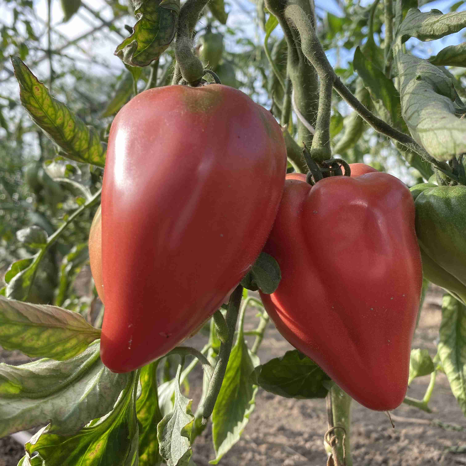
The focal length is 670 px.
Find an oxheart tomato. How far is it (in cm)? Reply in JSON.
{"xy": [181, 212], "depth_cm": 24.3}
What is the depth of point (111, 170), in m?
0.255
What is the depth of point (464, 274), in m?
0.289
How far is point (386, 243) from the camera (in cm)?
27.6
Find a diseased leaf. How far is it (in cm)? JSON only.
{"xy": [234, 400], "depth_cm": 41.3}
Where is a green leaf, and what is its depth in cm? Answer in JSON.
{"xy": [387, 105], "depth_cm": 35.9}
